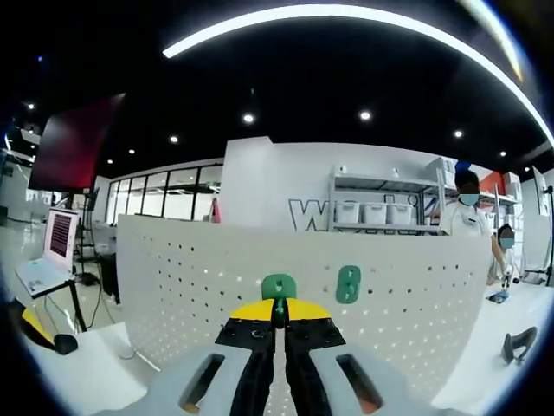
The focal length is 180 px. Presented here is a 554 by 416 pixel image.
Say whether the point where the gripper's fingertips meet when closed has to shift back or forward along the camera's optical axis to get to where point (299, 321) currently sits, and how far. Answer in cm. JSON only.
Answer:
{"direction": "back", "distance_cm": 4.9}

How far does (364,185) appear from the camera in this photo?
2213 mm

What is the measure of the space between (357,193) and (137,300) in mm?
2664

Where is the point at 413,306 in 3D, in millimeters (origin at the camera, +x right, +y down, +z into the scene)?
(160, 110, 156)

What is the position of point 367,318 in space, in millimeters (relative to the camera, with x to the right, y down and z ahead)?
(101, 120, 169)

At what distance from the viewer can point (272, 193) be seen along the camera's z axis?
2753 mm

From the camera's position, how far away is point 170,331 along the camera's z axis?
233 millimetres

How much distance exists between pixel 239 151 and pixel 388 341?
116.84 inches

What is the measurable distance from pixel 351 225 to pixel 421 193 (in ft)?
4.81

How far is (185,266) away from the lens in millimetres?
233

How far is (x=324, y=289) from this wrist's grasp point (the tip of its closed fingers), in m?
0.07

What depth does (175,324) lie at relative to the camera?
23.2cm

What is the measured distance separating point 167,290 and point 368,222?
80.69 inches

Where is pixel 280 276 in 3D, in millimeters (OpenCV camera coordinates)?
(0, 45, 128)

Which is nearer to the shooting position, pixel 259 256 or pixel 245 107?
pixel 259 256

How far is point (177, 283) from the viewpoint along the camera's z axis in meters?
0.24

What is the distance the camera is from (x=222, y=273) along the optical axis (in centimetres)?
21.8

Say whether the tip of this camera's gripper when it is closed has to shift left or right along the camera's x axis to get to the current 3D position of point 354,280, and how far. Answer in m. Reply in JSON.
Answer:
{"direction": "right", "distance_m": 0.070}

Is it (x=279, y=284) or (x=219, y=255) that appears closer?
(x=279, y=284)

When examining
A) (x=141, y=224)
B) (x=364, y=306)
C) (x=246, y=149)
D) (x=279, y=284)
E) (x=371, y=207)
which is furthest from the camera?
(x=246, y=149)

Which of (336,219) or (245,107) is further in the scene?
(245,107)

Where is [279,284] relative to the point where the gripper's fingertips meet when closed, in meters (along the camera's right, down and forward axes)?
(-0.012, -0.004, 0.000)

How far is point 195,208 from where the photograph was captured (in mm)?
3627

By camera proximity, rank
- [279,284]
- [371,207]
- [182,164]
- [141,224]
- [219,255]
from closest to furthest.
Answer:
[279,284]
[219,255]
[141,224]
[371,207]
[182,164]

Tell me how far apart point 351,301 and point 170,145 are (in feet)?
14.66

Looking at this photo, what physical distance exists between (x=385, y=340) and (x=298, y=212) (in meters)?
2.49

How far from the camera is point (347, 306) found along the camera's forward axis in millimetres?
177
